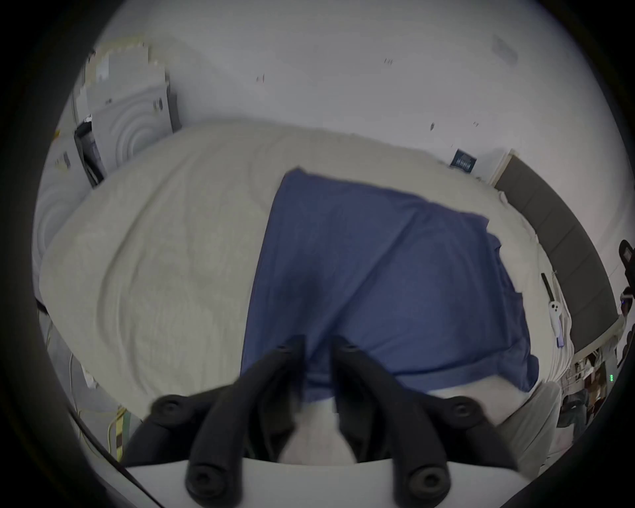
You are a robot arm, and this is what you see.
Input: In terms of distance from the camera, by what margin does the point at 301,154 exceed the point at 391,303? In m, please. Round it. Format: JSON
Output: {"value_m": 0.27}
Input: Can you tell if the point at 218,271 is more than 0.1 metres away from the camera? Format: JSON
Output: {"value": true}
Input: Could you check which is nearer to the camera, the point at 293,103 or the point at 394,381? Format: JSON
Output: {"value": "point at 394,381"}
